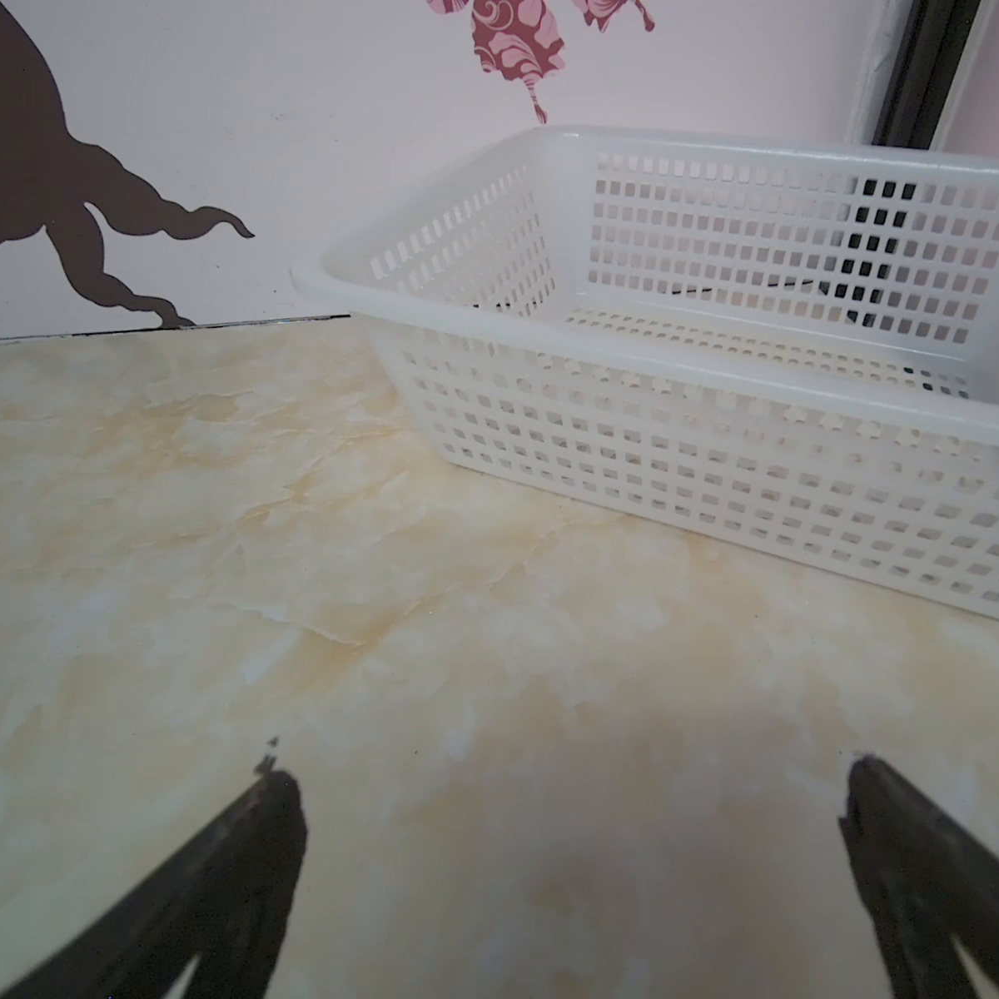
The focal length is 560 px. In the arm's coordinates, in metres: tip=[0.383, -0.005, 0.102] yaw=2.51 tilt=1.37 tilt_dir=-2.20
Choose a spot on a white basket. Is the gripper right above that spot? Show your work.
White basket: pixel (987, 431)
Going straight down, the gripper lands at: (590, 971)
Gap right in the picture ≈ 0.112 m
Gap up in the picture ≈ 0.088 m
Picture right, in the arm's axes = (cos(yaw), sin(yaw)) = (cos(2.51), sin(2.51)) = (-0.807, 0.590)
Picture up, in the arm's axes = (-sin(yaw), cos(yaw)) = (-0.590, -0.807)
Move = gap right · picture right + gap up · picture up = 0.112 · (-0.807, 0.590) + 0.088 · (-0.590, -0.807) = (-0.142, -0.005) m
Goal = tip + move = (0.383, -0.005) + (-0.142, -0.005) = (0.241, -0.010) m
Length of the move = √((-0.142)² + (-0.005)²) = 0.142 m
Lined up (within 0.02 m)? 0.142 ≥ 0.02, so no
